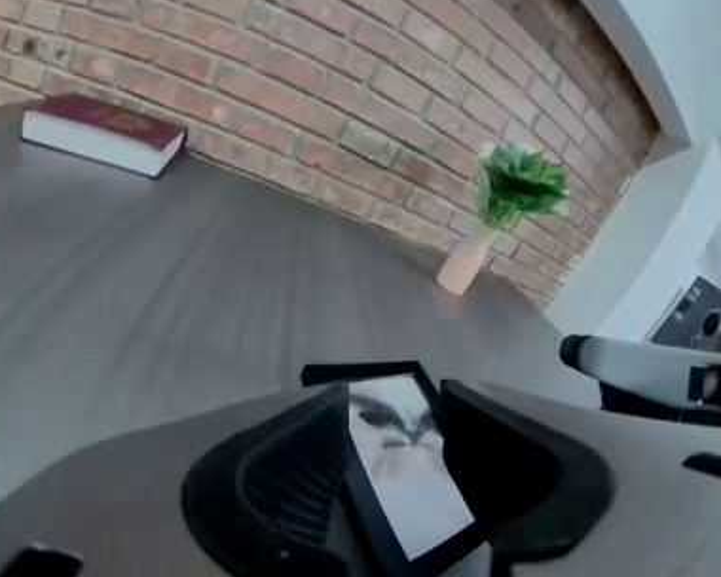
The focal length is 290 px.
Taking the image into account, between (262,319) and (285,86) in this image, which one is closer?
(262,319)

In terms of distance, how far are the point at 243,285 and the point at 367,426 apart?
169 mm

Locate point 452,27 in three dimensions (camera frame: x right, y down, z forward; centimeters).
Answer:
(16.1, -48.8, 38.6)

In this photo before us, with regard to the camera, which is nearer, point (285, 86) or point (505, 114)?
point (285, 86)

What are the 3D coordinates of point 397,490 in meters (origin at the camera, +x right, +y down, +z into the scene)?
(0.020, 0.127, 0.161)

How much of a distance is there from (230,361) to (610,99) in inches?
37.84

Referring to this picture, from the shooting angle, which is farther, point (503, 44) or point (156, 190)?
point (503, 44)

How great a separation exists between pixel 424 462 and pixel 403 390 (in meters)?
0.07

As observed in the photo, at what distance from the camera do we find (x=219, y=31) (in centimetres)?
35.1

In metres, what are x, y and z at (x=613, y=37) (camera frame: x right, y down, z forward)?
(0.555, -0.552, 0.337)

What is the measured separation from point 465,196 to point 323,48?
425 millimetres

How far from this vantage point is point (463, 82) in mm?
451

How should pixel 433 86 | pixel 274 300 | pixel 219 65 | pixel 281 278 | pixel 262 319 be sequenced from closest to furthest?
pixel 262 319, pixel 274 300, pixel 281 278, pixel 219 65, pixel 433 86

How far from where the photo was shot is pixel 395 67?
42.6 centimetres

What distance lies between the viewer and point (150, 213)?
281 mm

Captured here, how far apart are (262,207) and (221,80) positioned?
250 millimetres

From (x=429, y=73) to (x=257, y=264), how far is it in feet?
1.53

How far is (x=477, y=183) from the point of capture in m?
0.58

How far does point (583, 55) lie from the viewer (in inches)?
16.36

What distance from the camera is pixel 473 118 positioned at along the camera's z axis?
49.6cm

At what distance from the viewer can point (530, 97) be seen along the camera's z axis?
476 millimetres

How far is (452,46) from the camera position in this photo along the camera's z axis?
1.339 ft

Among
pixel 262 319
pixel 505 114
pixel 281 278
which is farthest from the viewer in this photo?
pixel 505 114
